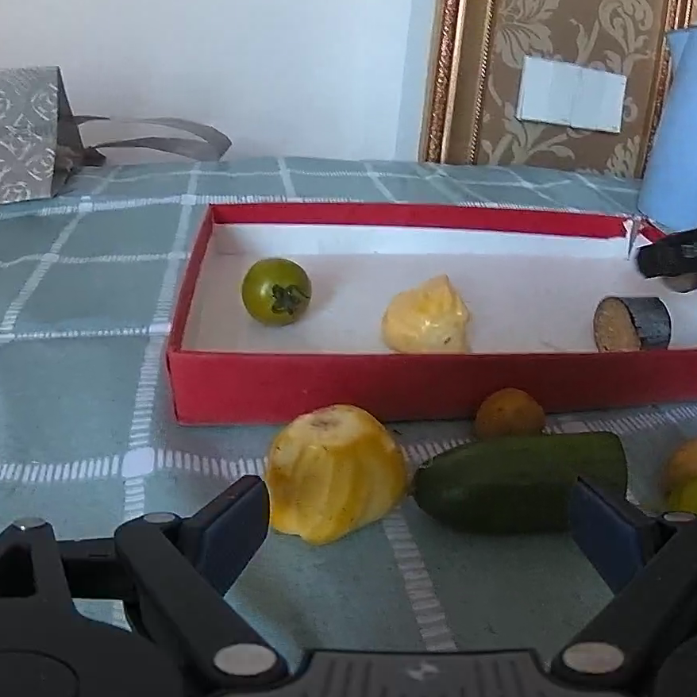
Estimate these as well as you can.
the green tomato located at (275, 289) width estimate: 34 millimetres.
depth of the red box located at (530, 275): 389 millimetres.
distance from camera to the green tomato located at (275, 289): 273 millimetres.
